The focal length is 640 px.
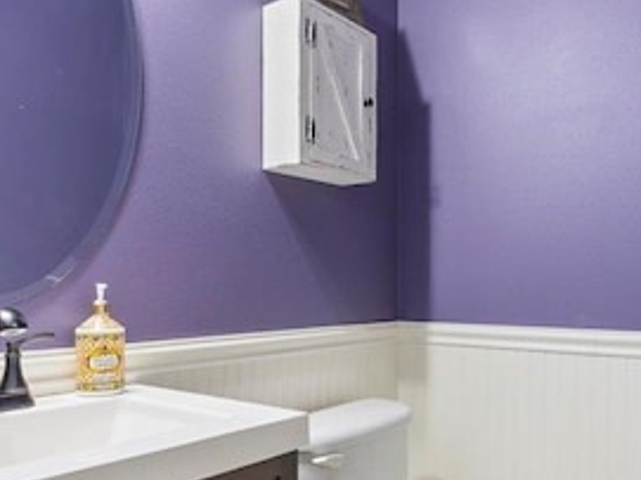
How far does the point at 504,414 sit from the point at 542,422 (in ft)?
0.37

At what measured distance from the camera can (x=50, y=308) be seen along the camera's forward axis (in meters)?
1.23

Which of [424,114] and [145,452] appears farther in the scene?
[424,114]

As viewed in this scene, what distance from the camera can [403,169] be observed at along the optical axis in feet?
6.85

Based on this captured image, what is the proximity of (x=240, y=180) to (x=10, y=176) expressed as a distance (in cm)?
52

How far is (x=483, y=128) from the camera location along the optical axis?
190 cm

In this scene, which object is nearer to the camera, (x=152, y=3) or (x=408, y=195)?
(x=152, y=3)

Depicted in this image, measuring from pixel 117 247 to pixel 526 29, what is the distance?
4.18 ft

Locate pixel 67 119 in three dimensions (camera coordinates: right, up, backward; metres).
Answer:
(-0.48, 0.23, -1.29)

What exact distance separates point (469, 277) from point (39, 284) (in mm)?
1187

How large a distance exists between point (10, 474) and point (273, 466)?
1.21 ft

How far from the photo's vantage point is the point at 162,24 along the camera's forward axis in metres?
1.45

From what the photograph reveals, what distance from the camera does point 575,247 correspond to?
1.70 metres

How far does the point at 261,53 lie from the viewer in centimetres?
164

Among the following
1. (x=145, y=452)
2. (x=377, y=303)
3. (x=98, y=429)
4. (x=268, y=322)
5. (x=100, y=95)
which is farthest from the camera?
(x=377, y=303)

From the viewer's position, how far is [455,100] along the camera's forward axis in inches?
77.6

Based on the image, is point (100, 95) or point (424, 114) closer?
point (100, 95)

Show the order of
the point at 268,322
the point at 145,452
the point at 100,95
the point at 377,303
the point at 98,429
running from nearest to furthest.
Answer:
1. the point at 145,452
2. the point at 98,429
3. the point at 100,95
4. the point at 268,322
5. the point at 377,303

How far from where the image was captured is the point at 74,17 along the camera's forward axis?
1.31m

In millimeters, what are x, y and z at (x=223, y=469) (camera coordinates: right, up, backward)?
(-128, -311, -865)

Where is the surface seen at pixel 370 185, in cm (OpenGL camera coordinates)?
(16, 16, -197)

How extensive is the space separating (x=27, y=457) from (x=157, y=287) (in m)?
0.44

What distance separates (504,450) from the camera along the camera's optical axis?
180cm
